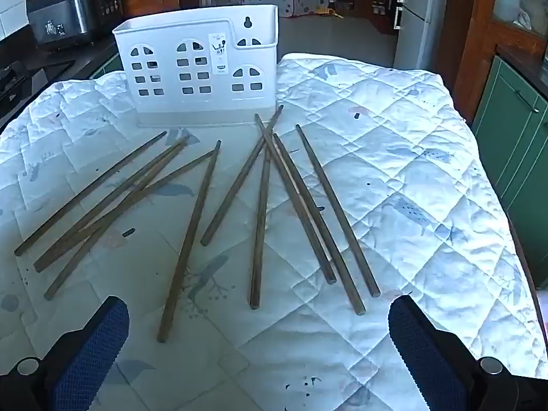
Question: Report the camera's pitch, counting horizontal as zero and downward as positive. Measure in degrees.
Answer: 48

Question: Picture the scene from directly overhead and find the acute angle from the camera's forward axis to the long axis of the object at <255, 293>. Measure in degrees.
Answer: 2

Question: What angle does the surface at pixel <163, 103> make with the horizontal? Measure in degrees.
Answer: 87

